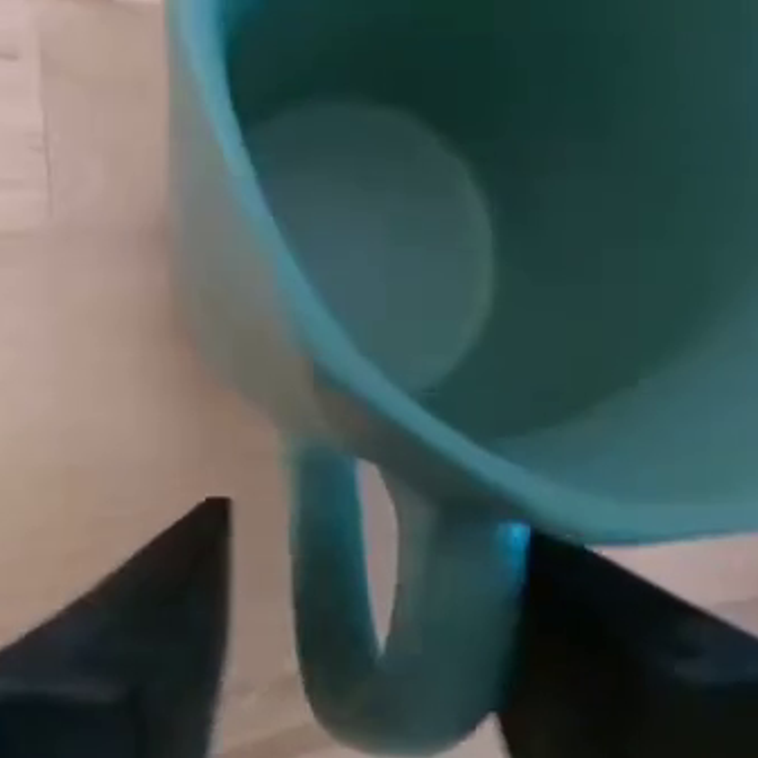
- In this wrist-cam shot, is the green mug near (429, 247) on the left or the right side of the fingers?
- Right, judging by the image.
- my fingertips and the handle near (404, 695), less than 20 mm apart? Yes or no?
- No
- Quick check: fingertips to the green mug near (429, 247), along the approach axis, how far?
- 50 mm or so.
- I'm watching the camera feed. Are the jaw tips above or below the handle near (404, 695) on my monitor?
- In the 2D image, the jaw tips are above the handle near (404, 695).
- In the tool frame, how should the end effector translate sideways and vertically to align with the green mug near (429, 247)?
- It's 20 mm to the right and 34 mm up in the gripper's frame.
